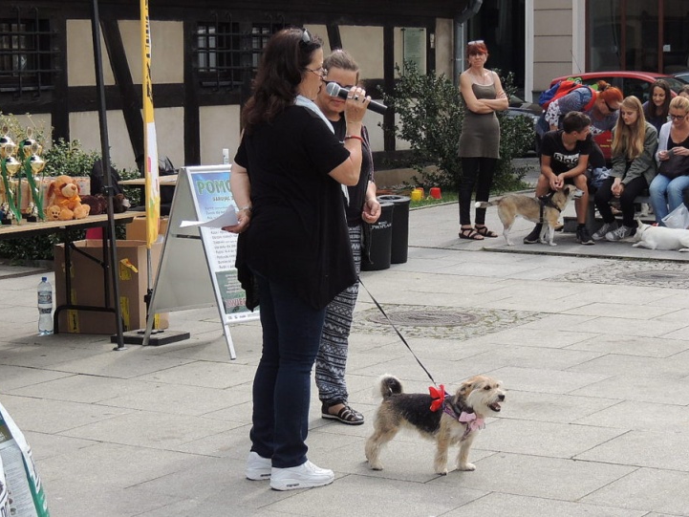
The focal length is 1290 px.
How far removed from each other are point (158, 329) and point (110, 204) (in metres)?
1.07

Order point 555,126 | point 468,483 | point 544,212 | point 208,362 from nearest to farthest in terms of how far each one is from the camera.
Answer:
1. point 468,483
2. point 208,362
3. point 544,212
4. point 555,126

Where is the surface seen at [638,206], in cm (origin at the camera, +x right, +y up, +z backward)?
(317, 56, -1401)

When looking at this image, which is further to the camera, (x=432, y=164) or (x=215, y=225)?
(x=432, y=164)

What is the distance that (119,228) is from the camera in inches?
486

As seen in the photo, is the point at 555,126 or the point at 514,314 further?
the point at 555,126

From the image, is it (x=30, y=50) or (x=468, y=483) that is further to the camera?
(x=30, y=50)

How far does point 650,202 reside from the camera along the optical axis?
516 inches

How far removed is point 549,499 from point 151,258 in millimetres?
4594

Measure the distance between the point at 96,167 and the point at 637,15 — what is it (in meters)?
22.6

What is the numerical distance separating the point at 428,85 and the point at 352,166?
13368 millimetres

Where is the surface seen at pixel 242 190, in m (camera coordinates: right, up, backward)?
(-0.44, 0.29, -5.55)

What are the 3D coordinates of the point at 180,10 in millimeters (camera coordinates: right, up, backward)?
(-2003, 3017, -15709)

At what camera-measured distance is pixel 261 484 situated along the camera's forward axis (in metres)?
5.64

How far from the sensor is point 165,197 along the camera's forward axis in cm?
1104

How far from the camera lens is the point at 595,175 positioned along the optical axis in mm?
13348

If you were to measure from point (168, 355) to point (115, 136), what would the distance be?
691 cm

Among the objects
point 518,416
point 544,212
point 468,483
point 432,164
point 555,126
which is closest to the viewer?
point 468,483

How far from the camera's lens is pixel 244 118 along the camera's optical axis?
17.8ft

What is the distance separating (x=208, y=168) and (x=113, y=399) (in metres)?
2.04

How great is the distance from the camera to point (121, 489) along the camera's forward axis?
18.4 feet

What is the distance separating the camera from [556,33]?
32.0 m

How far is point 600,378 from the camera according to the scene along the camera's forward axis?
7.50 meters
